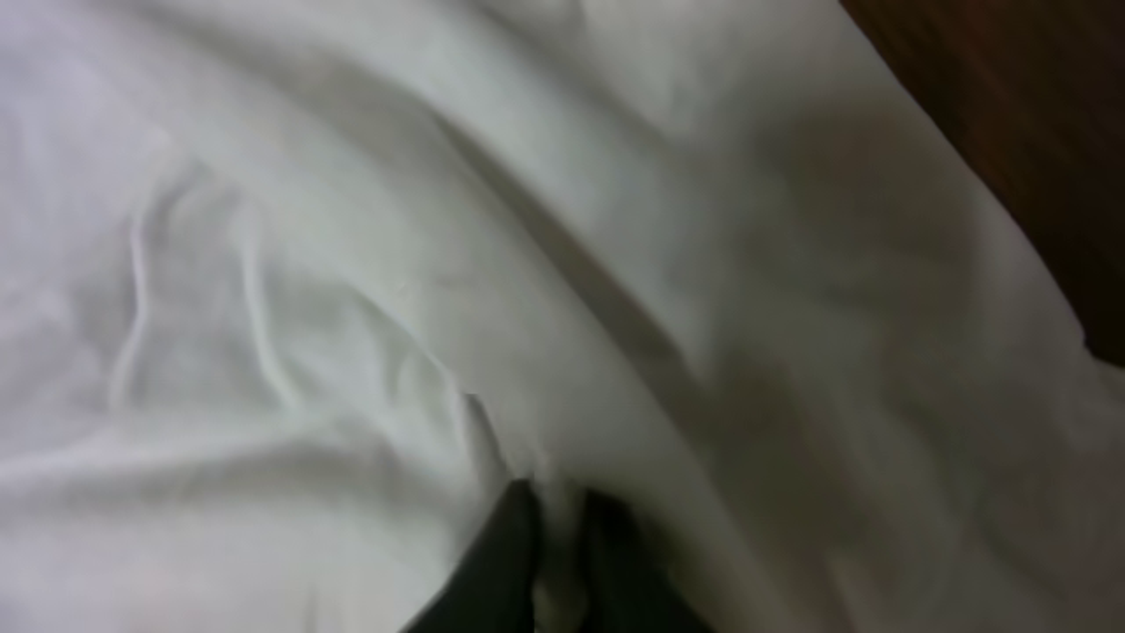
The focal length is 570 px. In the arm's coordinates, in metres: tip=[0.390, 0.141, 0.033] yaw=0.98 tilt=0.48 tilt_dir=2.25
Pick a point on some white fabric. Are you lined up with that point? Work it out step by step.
White fabric: at (352, 266)
Spot straight below the gripper: (534, 472)
Gap right in the image ≈ -0.040 m
Gap up in the image ≈ 0.045 m
Image right, in the arm's axes = (cos(yaw), sin(yaw)) = (cos(0.98), sin(0.98)) = (0.557, 0.830)
Image up, in the arm's axes = (-sin(yaw), cos(yaw)) = (-0.830, 0.557)
Move = gap right × image right + gap up × image up = -0.040 × (0.557, 0.830) + 0.045 × (-0.830, 0.557) = (-0.060, -0.008) m
New position = tip + move = (0.390, 0.141) + (-0.060, -0.008) = (0.330, 0.133) m
Distance to move = √((-0.060)² + (-0.008)²) = 0.061 m
Lined up (within 0.02 m)? 0.061 ≥ 0.02, so no
